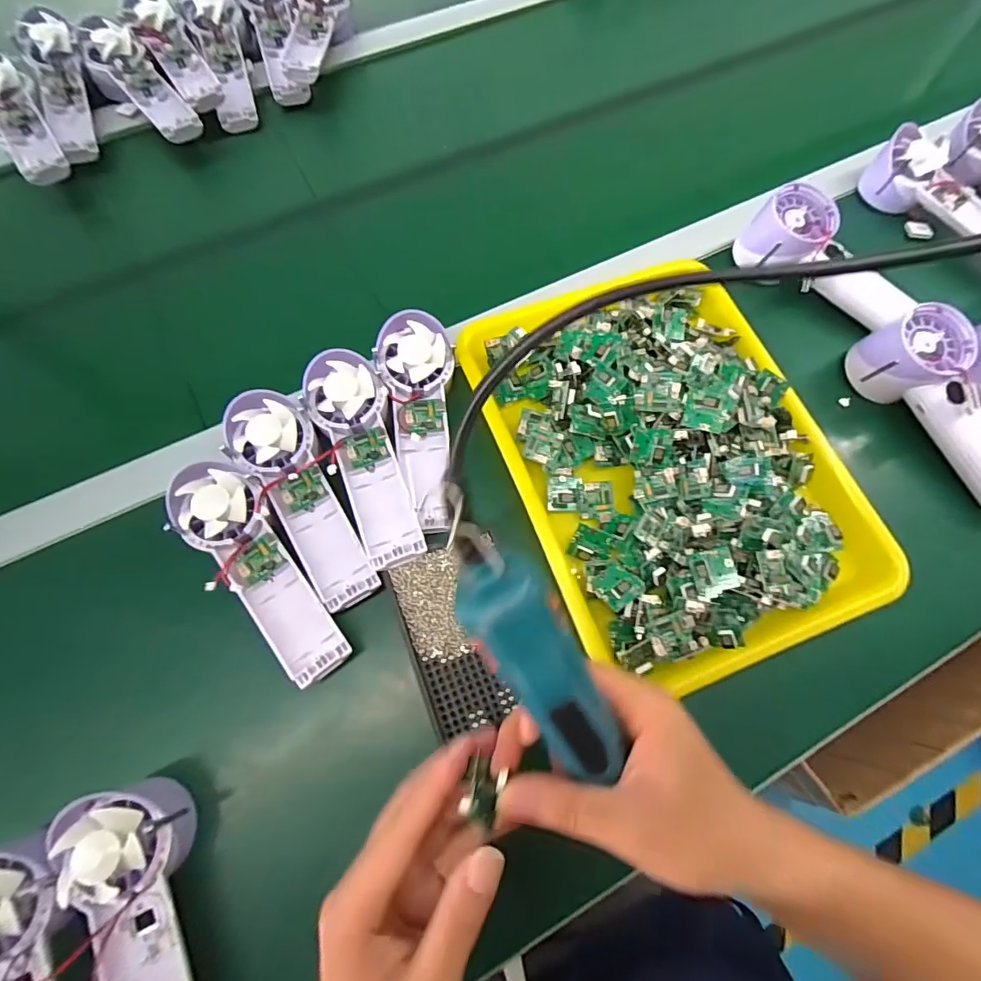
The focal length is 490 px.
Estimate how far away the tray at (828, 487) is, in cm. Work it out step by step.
Endpoints: (600, 282), (769, 659)
Real size ≈ 33.6 cm
Size in pixels = sqrt((769 - 600)^2 + (659 - 282)^2) = 413 px
Distance from the camera = focal length * real size / size in pixels = 490 * 33.6 / 413 = 39.9 cm
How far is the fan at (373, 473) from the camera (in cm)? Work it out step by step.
Endpoints: (325, 350), (413, 558)
Real size ≈ 17.2 cm
Size in pixels = sqrt((413 - 325)^2 + (558 - 350)^2) = 226 px
Distance from the camera = focal length * real size / size in pixels = 490 * 17.2 / 226 = 37.3 cm
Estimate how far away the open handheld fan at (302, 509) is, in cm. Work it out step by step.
Endpoints: (240, 394), (368, 596)
Real size ≈ 17.8 cm
Size in pixels = sqrt((368 - 240)^2 + (596 - 394)^2) = 239 px
Distance from the camera = focal length * real size / size in pixels = 490 * 17.8 / 239 = 36.5 cm
